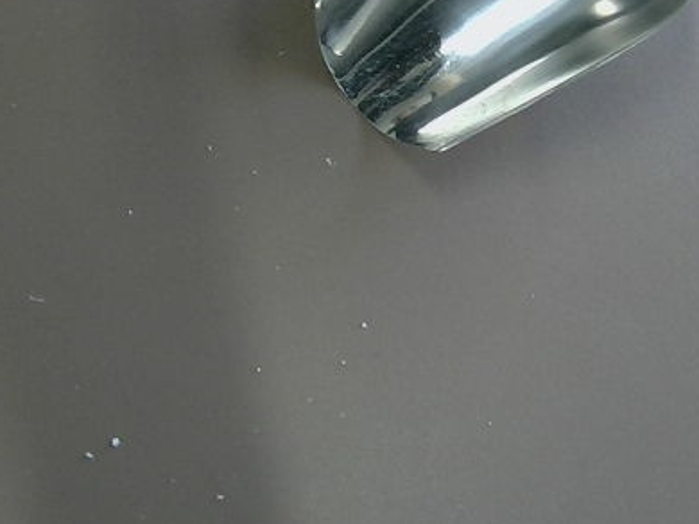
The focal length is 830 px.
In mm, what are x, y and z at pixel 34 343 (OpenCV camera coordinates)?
(-116, 30, 321)

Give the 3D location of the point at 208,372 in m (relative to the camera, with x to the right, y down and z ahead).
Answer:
(-0.052, 0.041, 0.321)

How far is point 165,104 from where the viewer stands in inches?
12.10

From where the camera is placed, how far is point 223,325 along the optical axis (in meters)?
0.32

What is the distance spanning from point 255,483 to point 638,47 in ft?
0.72

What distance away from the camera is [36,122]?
1.016ft

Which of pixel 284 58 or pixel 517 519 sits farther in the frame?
pixel 517 519

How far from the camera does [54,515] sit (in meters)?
0.33

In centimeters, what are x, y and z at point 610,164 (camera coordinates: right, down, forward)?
(9.8, -3.7, 30.5)

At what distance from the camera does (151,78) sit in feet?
1.00

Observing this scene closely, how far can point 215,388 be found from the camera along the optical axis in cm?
32.1

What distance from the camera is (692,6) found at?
296mm

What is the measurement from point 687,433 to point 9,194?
271 millimetres

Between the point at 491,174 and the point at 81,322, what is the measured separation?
0.532 feet

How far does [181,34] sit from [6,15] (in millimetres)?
63

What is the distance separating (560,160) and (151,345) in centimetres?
16.8

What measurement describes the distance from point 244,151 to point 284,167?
0.051 feet

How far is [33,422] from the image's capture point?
325 millimetres

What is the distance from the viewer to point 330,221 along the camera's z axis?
0.31m
